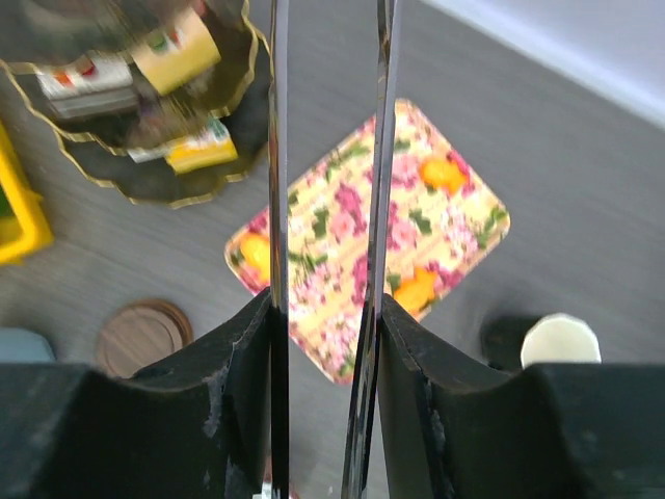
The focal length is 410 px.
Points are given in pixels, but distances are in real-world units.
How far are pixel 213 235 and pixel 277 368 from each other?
0.371 m

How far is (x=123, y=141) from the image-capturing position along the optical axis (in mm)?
336

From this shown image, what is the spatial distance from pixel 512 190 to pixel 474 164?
0.197ft

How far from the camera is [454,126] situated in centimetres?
51.7

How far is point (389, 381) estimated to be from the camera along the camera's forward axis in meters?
0.100

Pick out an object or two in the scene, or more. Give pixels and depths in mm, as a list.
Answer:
- cream mug (561, 338): 394 mm
- black mug (504, 338): 426 mm
- tray (333, 239): 481 mm

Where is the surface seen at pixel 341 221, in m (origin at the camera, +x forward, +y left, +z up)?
(0.484, -0.009, 0.032)

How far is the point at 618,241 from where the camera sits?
53.1cm

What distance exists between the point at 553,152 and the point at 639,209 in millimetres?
142

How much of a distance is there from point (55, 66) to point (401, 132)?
370 millimetres

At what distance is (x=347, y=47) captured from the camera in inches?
20.06

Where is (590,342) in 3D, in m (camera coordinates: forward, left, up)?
(0.395, -0.251, -0.092)

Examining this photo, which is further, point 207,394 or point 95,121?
point 95,121

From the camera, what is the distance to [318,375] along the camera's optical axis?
0.470 metres

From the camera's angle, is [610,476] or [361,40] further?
[361,40]

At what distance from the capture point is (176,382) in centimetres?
6.5

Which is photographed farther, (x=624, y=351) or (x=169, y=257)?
(x=624, y=351)

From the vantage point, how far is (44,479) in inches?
1.26
